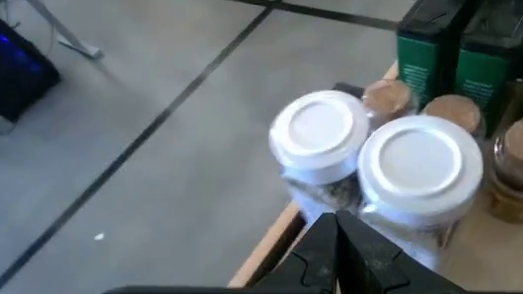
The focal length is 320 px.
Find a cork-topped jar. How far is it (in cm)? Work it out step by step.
Position in the image: (454, 108)
Edge pixels: (432, 99), (484, 123)
Size in pixels = √((484 - 432)² + (123 - 99)²) = 57 px
True size ≈ 3.1 cm
Depth = focal length · true size / size in pixels = 320 · 3.1 / 57 = 17.4 cm
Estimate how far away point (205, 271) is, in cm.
121.8
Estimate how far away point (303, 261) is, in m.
0.069
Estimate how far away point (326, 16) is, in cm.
186.0
